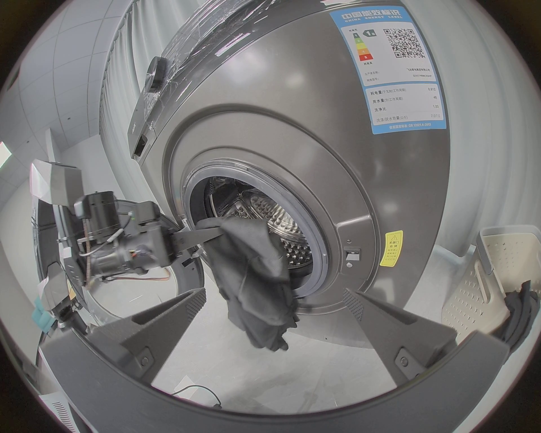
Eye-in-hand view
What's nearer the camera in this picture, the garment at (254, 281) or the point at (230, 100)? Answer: the point at (230, 100)
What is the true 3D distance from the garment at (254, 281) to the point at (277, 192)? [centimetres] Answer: 15.1 centimeters
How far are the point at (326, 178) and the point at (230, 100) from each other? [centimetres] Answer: 12.9 centimeters
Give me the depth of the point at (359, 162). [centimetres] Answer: 11.0 centimeters
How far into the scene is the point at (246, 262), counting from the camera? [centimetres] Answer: 23.3 centimeters
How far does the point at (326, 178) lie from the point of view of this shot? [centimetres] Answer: 13.7 centimeters
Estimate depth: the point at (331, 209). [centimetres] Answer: 15.6 centimeters
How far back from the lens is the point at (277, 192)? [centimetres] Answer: 17.1 centimeters
